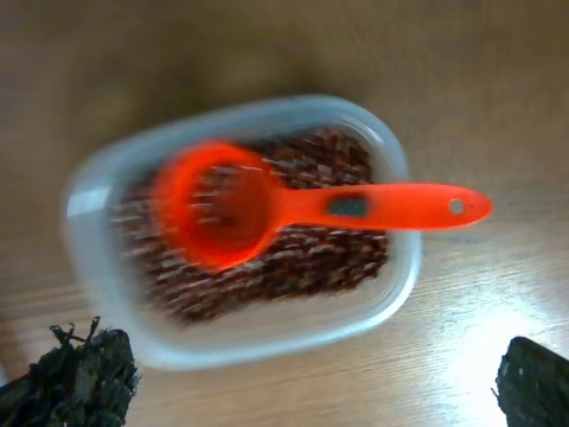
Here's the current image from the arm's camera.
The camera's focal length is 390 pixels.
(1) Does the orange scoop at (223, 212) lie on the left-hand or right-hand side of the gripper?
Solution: Confirmed: left.
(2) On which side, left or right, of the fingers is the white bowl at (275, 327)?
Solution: Easy: left.
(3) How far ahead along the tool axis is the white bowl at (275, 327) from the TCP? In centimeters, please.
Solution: It's 8 centimeters.
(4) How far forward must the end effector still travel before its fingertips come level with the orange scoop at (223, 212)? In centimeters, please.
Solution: Roughly 10 centimeters.
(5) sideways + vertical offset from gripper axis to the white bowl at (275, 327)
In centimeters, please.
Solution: Go 2 centimeters to the left and 7 centimeters down.
